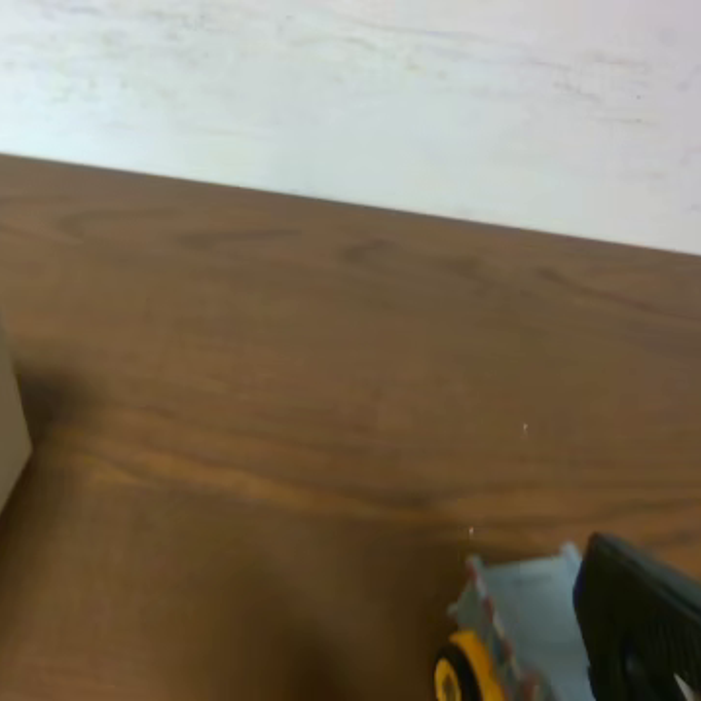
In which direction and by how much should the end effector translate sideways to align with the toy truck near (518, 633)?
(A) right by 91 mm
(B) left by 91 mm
(A) right by 91 mm
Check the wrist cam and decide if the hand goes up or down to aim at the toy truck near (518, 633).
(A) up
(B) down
(B) down
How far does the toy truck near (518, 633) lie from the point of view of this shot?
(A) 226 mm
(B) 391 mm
(A) 226 mm
